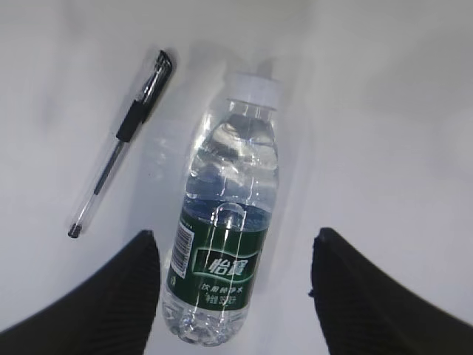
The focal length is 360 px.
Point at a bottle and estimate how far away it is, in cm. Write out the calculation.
Pixel: (232, 180)
Opposite edges: (184, 200), (269, 221)
Size in the image = √((269 - 184)² + (221 - 200)²) = 88 px
Real size ≈ 5.6 cm
Depth = focal length × real size / size in the image = 360 × 5.6 / 88 = 22.9 cm
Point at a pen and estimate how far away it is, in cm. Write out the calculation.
Pixel: (143, 103)
Opposite edges: (73, 237), (168, 57)
Size in the image = √((168 - 73)² + (237 - 57)²) = 204 px
Real size ≈ 14.7 cm
Depth = focal length × real size / size in the image = 360 × 14.7 / 204 = 25.9 cm
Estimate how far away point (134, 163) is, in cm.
26.6
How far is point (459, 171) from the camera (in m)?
0.280
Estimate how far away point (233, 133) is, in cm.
22.2
